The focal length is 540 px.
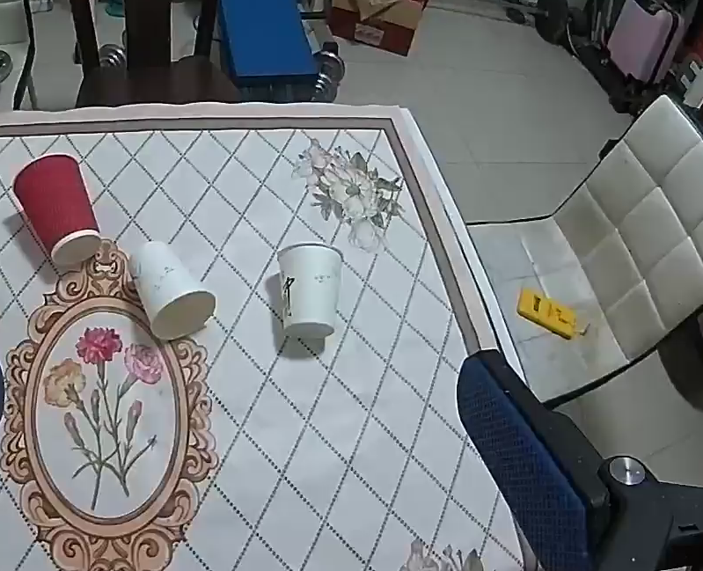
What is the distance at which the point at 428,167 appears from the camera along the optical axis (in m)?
0.794

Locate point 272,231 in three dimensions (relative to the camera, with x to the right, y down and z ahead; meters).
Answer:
(-0.098, -0.066, 0.662)

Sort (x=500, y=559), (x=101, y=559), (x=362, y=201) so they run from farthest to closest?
(x=362, y=201), (x=500, y=559), (x=101, y=559)

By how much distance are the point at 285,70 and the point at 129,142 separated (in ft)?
3.628

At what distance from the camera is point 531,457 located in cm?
9.3

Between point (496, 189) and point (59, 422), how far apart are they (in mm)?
1729

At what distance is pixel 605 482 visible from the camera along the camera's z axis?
8.2 centimetres

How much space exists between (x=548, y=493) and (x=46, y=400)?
52.2cm

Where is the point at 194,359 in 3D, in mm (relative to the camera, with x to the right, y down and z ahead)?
(-162, 80, 549)

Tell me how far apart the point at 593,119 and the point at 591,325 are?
169.6cm

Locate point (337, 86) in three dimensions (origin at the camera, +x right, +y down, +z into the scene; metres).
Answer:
(-0.037, -0.733, 1.924)

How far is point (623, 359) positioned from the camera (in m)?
1.076

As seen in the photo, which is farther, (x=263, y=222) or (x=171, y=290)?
(x=263, y=222)

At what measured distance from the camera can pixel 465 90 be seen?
2.226m

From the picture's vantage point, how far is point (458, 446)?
1.892 feet

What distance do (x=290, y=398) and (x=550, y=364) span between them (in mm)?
666

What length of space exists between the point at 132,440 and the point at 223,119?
47.6 cm

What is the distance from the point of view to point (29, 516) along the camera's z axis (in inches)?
16.32

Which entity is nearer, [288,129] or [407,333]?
[407,333]

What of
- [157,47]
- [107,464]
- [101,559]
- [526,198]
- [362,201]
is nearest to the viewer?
[101,559]

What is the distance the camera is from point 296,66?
1680 millimetres

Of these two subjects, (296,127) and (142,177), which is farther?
(296,127)

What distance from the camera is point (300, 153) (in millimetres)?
745
